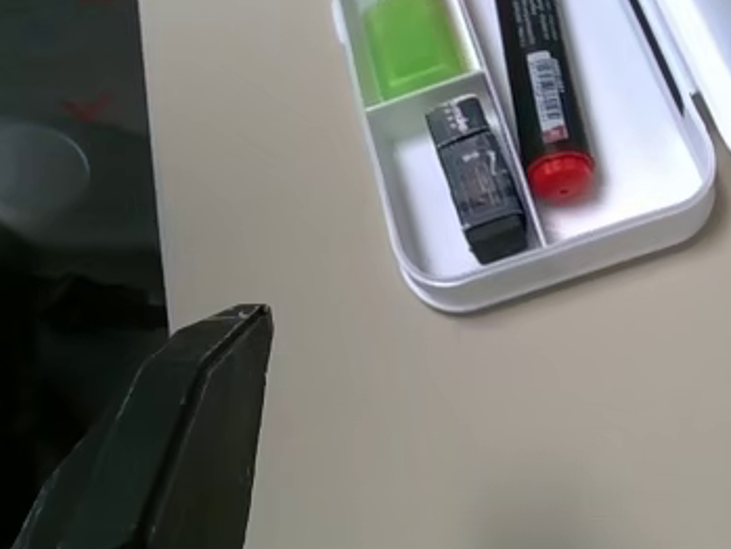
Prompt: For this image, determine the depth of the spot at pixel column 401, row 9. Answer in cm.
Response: 25.3cm.

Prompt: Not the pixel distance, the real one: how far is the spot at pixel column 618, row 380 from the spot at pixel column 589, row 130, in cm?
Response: 7.1cm.

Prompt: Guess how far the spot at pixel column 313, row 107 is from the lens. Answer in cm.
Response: 26.3cm.

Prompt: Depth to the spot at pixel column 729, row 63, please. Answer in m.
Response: 0.198m.

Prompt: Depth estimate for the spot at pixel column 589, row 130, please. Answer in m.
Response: 0.224m.

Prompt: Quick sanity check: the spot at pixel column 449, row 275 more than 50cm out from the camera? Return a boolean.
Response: False

